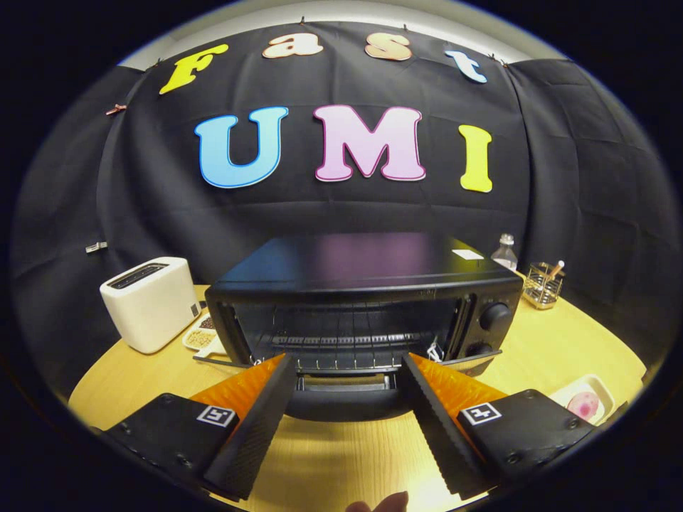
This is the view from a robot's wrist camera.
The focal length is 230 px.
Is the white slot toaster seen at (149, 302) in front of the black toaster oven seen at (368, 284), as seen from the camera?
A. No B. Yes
A.
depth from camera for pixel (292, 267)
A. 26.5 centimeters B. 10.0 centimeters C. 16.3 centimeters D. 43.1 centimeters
A.
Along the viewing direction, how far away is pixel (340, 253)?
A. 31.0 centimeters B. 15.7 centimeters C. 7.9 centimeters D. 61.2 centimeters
A.
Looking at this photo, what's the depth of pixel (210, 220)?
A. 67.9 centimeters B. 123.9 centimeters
A.
